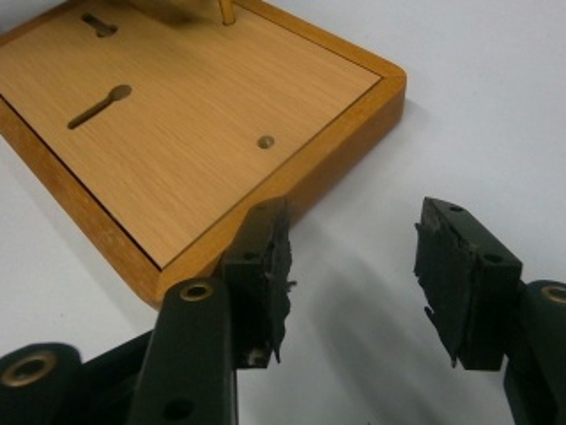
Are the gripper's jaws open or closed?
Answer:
The gripper's jaws are open, with a gap between them.
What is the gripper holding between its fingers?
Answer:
The gripper isn't holding anything between its fingers.
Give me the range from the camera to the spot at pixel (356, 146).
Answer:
About 13.6 centimeters.
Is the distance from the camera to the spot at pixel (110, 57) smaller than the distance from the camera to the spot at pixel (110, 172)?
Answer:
no
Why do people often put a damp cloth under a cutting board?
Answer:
A damp cloth helps keep the cutting board from sliding around while you chop.
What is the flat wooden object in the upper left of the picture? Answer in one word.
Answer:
Board
